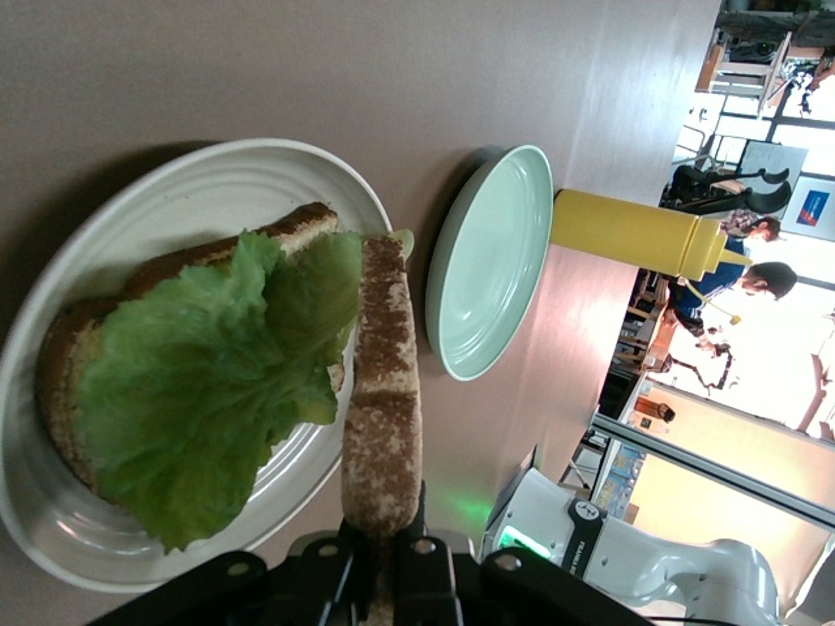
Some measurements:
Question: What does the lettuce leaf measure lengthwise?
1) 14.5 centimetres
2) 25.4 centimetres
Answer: 1

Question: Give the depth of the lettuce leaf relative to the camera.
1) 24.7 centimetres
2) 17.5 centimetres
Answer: 2

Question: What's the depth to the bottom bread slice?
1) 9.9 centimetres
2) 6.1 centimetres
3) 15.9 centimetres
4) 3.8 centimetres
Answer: 3

